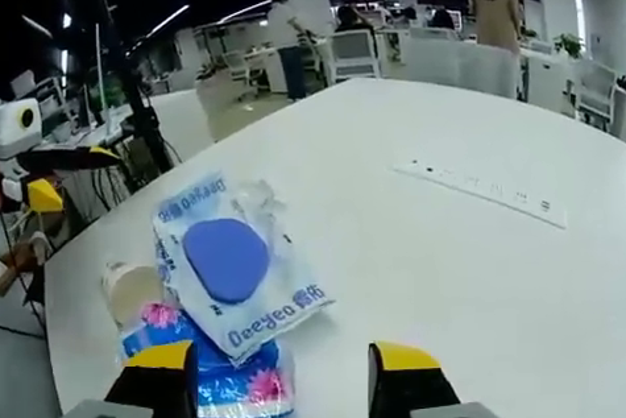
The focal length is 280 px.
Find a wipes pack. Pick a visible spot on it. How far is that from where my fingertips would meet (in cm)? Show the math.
Where the fingertips would meet: at (300, 334), depth ~ 12.8 cm
Wipes pack: at (228, 263), depth ~ 26.1 cm
Ahead = object depth - fingertip depth = 26.1 - 12.8 = 13.3 cm
Right of the fingertips ~ -5.8 cm
Down from the fingertips ~ -1.5 cm
Total distance = sqrt(ahead**2 + right**2 + down**2) = sqrt(13.3**2 + (-5.8)**2 + (-1.5)**2) = 14.6 cm
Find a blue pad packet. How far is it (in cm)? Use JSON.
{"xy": [252, 393], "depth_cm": 18.5}
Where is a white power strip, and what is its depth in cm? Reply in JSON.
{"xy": [506, 193], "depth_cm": 29.8}
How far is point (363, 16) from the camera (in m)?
2.356
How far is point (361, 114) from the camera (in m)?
0.631
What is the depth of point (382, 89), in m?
0.783
